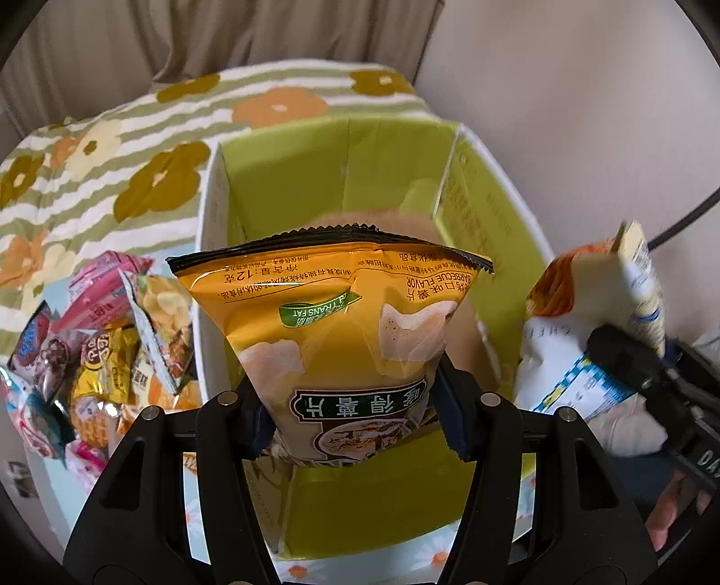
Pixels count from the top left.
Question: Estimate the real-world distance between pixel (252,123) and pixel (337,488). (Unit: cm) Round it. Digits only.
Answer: 86

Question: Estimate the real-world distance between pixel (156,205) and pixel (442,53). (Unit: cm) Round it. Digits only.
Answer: 119

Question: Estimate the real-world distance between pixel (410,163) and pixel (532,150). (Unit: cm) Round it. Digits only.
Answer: 63

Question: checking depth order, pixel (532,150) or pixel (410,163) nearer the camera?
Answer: pixel (410,163)

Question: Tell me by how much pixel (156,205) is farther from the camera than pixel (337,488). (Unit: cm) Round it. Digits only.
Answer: 33

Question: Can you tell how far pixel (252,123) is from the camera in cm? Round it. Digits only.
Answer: 68

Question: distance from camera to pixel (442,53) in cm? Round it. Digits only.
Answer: 85

